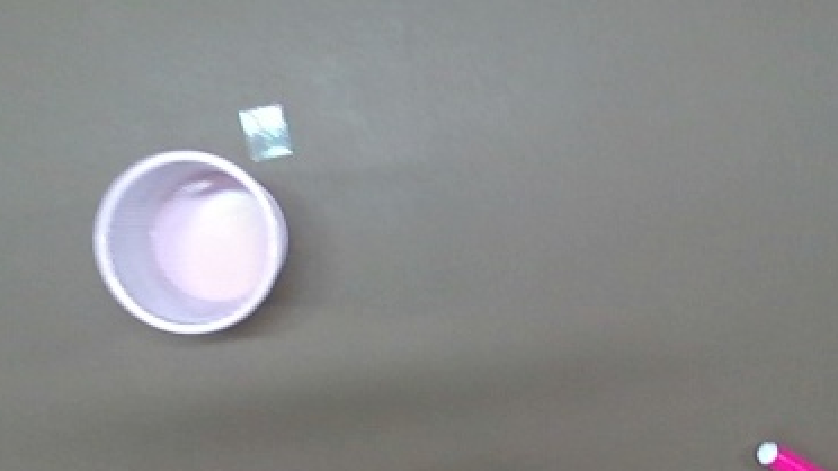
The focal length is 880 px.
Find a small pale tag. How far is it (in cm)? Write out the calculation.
Position in the image: (264, 131)
Opposite edges: (260, 106), (271, 161)
Size in the image = √((271 − 260)² + (161 − 106)²) = 56 px
Actual size ≈ 3.3 cm
Depth = focal length × actual size / size in the image = 880 × 3.3 / 56 = 51.9 cm
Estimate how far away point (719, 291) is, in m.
0.55
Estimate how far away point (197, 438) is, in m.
0.55
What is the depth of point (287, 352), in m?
0.54
